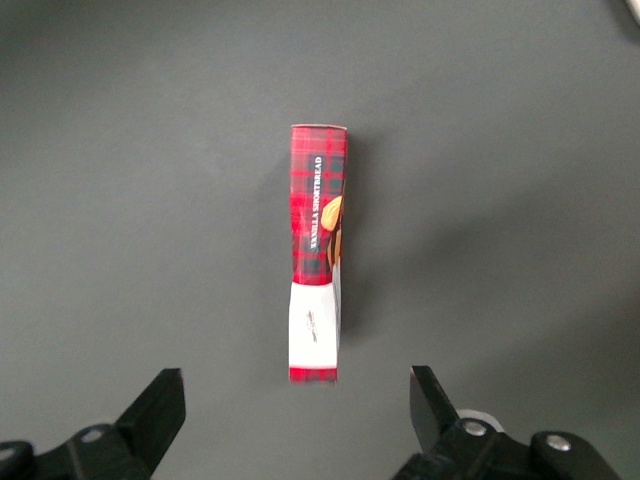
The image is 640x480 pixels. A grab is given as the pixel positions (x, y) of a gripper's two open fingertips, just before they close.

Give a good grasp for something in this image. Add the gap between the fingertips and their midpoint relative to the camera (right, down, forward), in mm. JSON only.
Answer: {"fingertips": [[284, 256], [346, 259]], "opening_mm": 51, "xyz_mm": [-6, 11, 321]}

